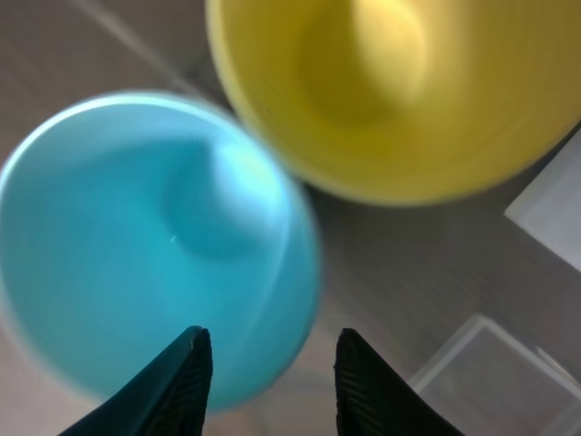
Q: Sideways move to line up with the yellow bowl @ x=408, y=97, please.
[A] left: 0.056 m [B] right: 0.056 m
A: B
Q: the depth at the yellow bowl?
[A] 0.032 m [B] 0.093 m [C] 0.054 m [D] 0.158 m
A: D
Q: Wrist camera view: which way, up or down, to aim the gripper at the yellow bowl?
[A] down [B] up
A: B
